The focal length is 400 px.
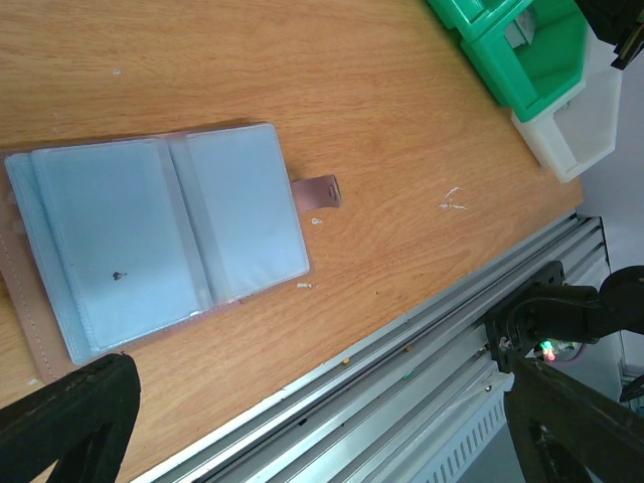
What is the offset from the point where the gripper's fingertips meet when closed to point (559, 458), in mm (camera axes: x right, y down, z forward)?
(49, 11, -16)

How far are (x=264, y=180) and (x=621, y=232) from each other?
2.205 ft

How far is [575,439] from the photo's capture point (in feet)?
0.226

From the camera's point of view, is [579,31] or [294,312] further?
[579,31]

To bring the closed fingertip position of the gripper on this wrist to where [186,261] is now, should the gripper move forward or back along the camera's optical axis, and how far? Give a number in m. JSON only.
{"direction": "forward", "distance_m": 0.112}

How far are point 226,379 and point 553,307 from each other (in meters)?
0.357

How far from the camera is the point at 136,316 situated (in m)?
0.189

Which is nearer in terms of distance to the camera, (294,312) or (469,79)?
(294,312)

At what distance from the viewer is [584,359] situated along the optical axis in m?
0.561

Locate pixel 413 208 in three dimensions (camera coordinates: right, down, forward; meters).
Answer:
(0.083, -0.026, 0.345)

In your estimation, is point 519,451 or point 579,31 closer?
point 519,451

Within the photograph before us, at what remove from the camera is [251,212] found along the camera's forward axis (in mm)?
227

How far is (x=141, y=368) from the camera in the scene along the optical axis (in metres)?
0.199

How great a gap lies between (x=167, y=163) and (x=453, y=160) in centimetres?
28.5

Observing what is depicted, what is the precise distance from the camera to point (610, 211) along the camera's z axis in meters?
0.643

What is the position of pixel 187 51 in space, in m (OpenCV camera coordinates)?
(-0.075, -0.107, 0.225)

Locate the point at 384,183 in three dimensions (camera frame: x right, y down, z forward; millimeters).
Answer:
(54, -45, 324)

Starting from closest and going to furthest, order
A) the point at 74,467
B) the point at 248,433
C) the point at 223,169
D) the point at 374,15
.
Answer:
the point at 74,467, the point at 223,169, the point at 248,433, the point at 374,15

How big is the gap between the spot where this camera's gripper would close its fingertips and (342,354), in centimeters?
19.8

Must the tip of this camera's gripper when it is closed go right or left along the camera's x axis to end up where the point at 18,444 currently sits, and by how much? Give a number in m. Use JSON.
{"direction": "left", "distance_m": 0.046}

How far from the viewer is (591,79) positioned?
0.521 meters

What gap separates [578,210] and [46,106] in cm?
75.8

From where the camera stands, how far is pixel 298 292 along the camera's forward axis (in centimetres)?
26.3

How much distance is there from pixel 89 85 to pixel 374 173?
0.203m

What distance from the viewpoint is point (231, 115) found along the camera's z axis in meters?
0.240

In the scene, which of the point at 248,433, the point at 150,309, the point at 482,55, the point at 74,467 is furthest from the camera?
the point at 482,55

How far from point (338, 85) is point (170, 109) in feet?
0.440
